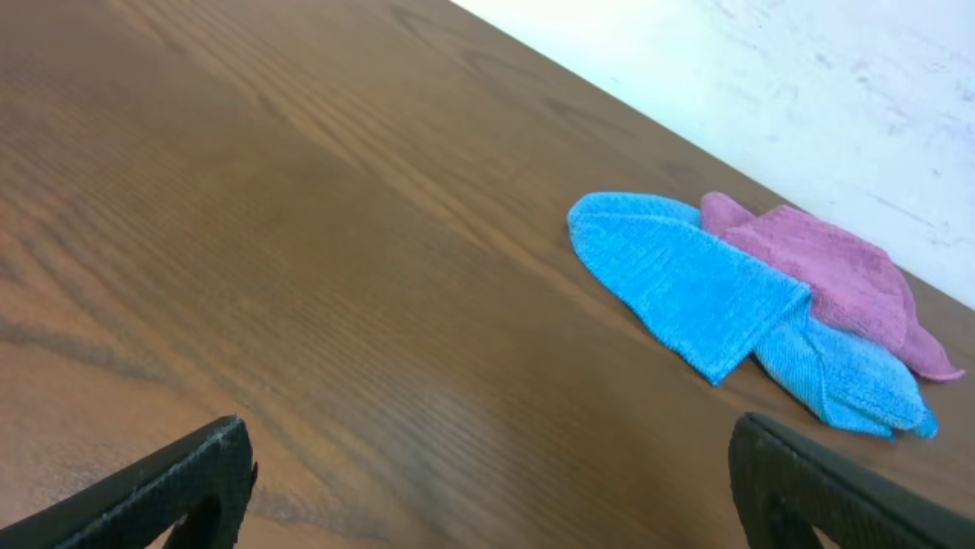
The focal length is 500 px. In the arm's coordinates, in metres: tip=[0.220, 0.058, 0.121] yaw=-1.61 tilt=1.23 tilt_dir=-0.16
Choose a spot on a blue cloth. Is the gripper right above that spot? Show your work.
Blue cloth: at (719, 305)
Going straight down, the gripper lands: below the image
Offset right in the image ~ 0.208 m
Offset up in the image ~ 0.182 m
Image right, in the arm's axes = (cos(yaw), sin(yaw)) = (cos(-1.61), sin(-1.61)) = (-0.039, -0.999)
Image up, in the arm's axes = (-sin(yaw), cos(yaw)) = (0.999, -0.039)
Move = offset right * image right + offset up * image up = 0.208 * (-0.039, -0.999) + 0.182 * (0.999, -0.039) = (0.174, -0.215) m
Goal = tip + move = (0.220, 0.058) + (0.174, -0.215) = (0.394, -0.157) m
Length of the move = sqrt(0.174**2 + (-0.215)**2) = 0.277 m
Lined up (within 0.02 m)? 0.277 >= 0.02, so no
